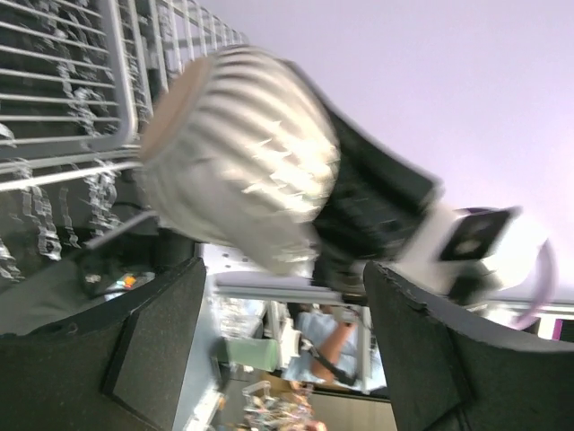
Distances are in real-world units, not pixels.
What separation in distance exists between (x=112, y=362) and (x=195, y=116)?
0.345 ft

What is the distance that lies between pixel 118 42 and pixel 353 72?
0.54 m

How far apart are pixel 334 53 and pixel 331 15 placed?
0.07 meters

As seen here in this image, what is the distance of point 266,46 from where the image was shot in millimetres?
712

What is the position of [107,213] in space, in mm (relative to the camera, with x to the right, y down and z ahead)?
(-291, -9, 557)

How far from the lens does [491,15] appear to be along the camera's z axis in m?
0.61

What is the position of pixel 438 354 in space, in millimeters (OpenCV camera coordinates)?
(33, 30, 77)

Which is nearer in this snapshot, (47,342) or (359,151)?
(47,342)

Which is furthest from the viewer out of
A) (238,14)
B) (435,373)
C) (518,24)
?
(238,14)

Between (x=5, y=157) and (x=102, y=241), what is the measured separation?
0.595ft

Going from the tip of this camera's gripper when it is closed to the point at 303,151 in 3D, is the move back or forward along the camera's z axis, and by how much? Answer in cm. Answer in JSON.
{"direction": "forward", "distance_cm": 2.2}

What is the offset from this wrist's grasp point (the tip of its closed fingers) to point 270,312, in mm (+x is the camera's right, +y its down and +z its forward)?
(-69, 353, 1235)

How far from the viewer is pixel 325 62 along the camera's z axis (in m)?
0.70

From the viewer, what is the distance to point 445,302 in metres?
0.09

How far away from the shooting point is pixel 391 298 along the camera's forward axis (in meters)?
0.11

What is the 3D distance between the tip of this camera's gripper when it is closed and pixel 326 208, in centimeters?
6.9

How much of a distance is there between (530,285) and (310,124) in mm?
770

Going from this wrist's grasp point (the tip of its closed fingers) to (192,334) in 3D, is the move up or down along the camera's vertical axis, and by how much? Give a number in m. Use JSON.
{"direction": "down", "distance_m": 0.023}

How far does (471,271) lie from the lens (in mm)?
190

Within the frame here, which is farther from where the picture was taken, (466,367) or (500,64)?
(500,64)

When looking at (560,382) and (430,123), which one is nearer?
(560,382)

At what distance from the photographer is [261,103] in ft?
0.50

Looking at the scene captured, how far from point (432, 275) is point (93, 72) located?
0.56 m

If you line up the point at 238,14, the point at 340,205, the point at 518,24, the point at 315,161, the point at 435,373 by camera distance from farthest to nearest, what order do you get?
the point at 238,14, the point at 518,24, the point at 340,205, the point at 315,161, the point at 435,373

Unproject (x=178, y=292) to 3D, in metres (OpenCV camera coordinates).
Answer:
(-0.035, 0.024, 0.112)

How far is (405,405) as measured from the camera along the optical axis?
3.81 inches

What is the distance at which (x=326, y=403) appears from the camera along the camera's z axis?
3.71 metres
